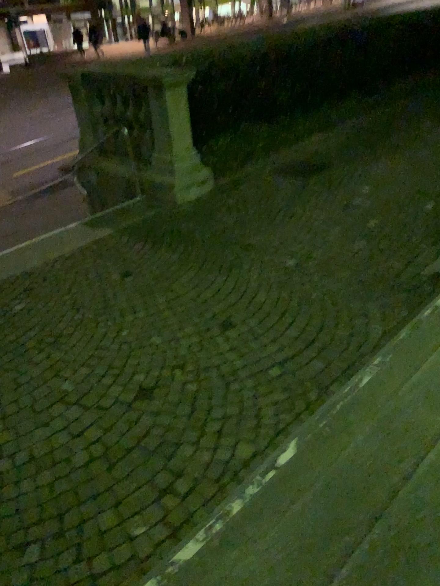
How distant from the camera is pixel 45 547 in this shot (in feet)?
7.23

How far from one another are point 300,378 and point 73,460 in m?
1.40

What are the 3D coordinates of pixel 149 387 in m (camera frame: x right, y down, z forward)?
(-0.45, 0.64, 3.09)

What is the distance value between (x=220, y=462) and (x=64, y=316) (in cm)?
207

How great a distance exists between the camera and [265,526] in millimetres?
2027

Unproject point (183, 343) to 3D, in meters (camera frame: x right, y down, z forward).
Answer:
(-0.25, 0.40, 3.44)

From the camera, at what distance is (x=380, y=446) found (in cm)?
214

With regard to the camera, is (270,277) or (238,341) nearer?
(238,341)

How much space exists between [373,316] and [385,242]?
1.02m

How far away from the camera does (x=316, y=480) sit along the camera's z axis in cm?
210

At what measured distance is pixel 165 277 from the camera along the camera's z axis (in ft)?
14.3

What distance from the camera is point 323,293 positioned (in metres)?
3.85

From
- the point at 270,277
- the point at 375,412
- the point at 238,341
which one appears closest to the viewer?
the point at 375,412

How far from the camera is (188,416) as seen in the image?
9.27ft

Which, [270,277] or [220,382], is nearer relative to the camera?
[220,382]

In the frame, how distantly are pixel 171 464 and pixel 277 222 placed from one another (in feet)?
9.35

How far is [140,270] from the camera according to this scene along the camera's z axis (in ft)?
14.9

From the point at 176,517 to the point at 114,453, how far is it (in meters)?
0.59

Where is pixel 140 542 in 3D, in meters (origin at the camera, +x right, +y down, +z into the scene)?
(-0.35, 1.13, 2.13)

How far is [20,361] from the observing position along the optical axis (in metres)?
3.51

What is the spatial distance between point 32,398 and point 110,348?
627mm

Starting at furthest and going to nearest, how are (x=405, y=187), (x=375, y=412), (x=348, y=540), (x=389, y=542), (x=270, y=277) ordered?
(x=405, y=187) → (x=270, y=277) → (x=375, y=412) → (x=348, y=540) → (x=389, y=542)
